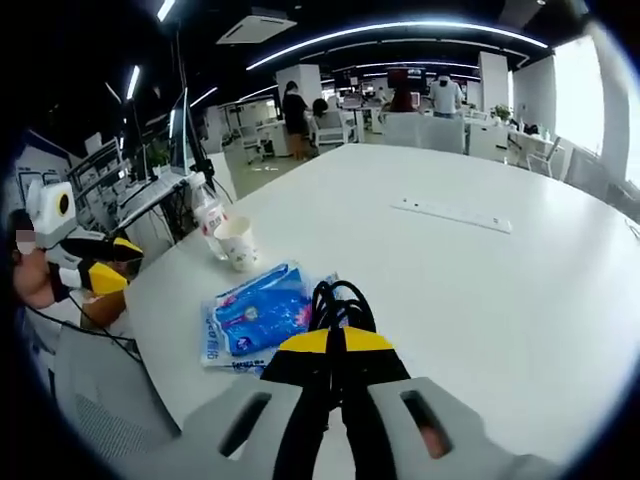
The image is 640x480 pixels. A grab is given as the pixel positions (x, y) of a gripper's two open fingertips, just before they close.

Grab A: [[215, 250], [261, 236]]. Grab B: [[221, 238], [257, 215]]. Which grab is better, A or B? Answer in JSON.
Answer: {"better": "A", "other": "slips"}

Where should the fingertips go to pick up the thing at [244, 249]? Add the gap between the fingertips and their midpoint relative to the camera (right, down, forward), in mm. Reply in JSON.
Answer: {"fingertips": [[215, 251], [259, 230]], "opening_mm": 88, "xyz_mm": [-162, 12, 345]}

